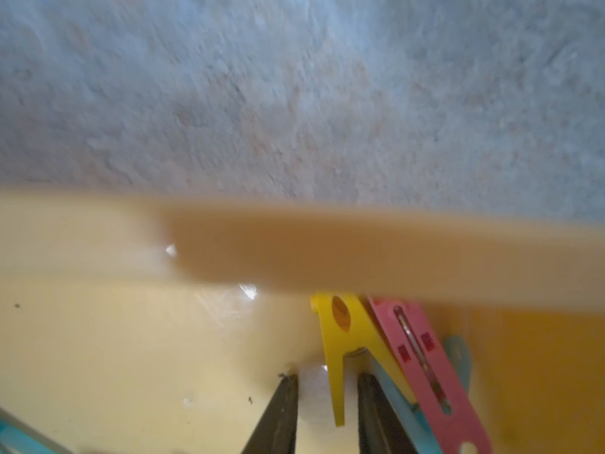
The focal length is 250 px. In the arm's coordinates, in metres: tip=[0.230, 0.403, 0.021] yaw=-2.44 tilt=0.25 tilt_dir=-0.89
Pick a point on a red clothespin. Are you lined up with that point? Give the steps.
Red clothespin: at (424, 354)
Spot straight below the gripper: (330, 384)
Error right in the image ≈ 0.028 m
Error up in the image ≈ 0.022 m
Image right, in the arm's axes = (cos(yaw), sin(yaw)) = (cos(-2.44), sin(-2.44)) = (-0.764, -0.645)
Image up, in the arm's axes = (-sin(yaw), cos(yaw)) = (0.645, -0.764)
Move = error right * image right + error up * image up = 0.028 * (-0.764, -0.645) + 0.022 * (0.645, -0.764) = (-0.007, -0.035) m
Target = tip + move = (0.230, 0.403) + (-0.007, -0.035) = (0.223, 0.368) m
Length of the move = sqrt((-0.007)^2 + (-0.035)^2) = 0.036 m
Lined up (within 0.02 m)? 0.036 >= 0.02, so no
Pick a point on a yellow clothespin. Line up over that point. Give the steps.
Yellow clothespin: at (345, 335)
Spot straight below the gripper: (330, 384)
Error right in the image ≈ 0.005 m
Error up in the image ≈ 0.023 m
Image right, in the arm's axes = (cos(yaw), sin(yaw)) = (cos(-2.44), sin(-2.44)) = (-0.764, -0.645)
Image up, in the arm's axes = (-sin(yaw), cos(yaw)) = (0.645, -0.764)
Move = error right * image right + error up * image up = 0.005 * (-0.764, -0.645) + 0.023 * (0.645, -0.764) = (0.011, -0.021) m
Target = tip + move = (0.230, 0.403) + (0.011, -0.021) = (0.241, 0.382) m
Length of the move = sqrt(0.011^2 + (-0.021)^2) = 0.024 m
Lined up before the move (within 0.02 m)? 0.024 >= 0.02, so no
